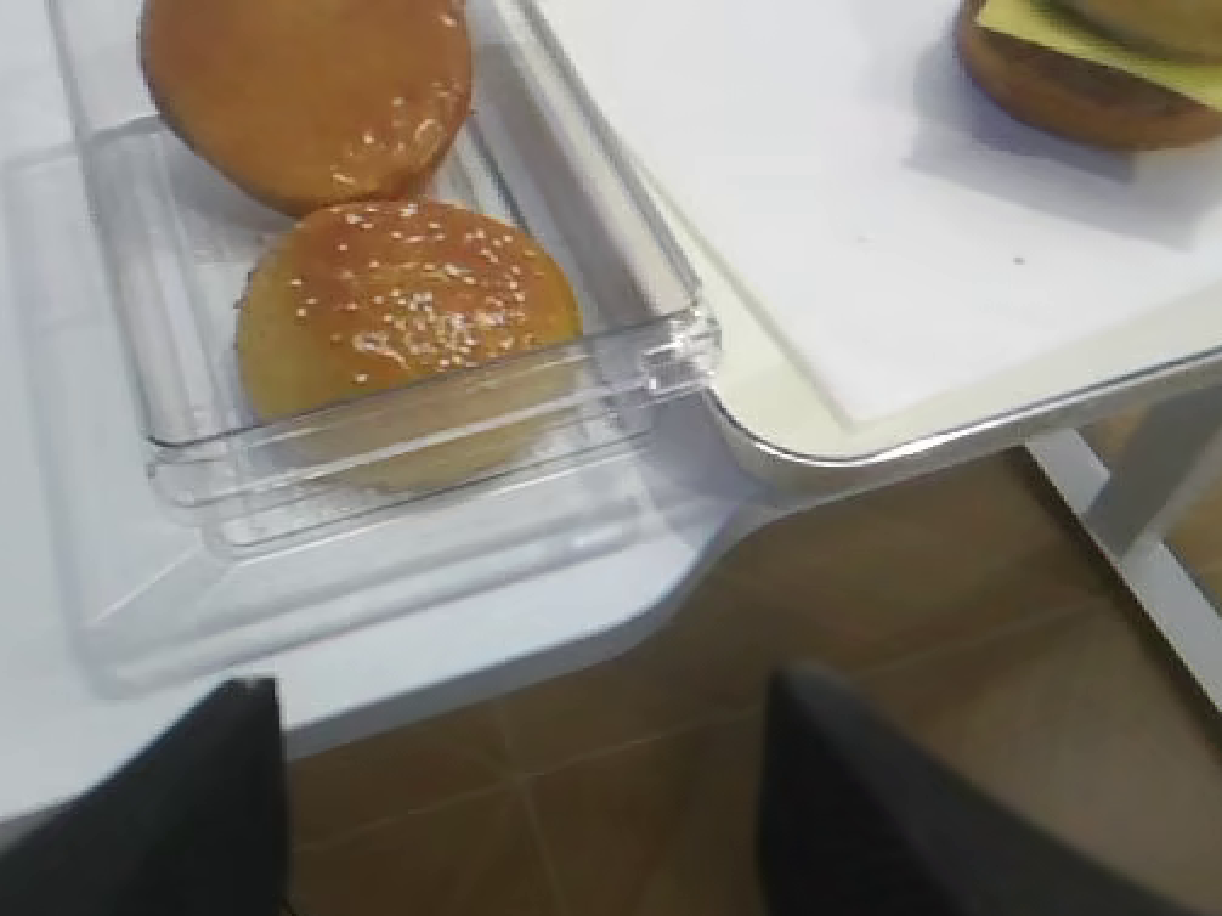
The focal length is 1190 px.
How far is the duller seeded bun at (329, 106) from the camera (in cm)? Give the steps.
Physical size ≈ 9.0 cm
Endpoints: (159, 106), (467, 106)
Apparent size = 467 − 159 = 308 px
Distance = focal length × physical size ÷ apparent size = 1190 × 9.0 ÷ 308 = 34.8 cm
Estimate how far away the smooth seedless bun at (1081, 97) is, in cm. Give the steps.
Physical size ≈ 7.5 cm
Endpoints: (958, 41), (1183, 145)
Apparent size = √((1183 − 958)² + (145 − 41)²) = 248 px
Distance = focal length × physical size ÷ apparent size = 1190 × 7.5 ÷ 248 = 36.0 cm
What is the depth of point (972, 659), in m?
1.15
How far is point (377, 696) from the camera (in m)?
0.28
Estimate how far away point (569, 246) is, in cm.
35.8
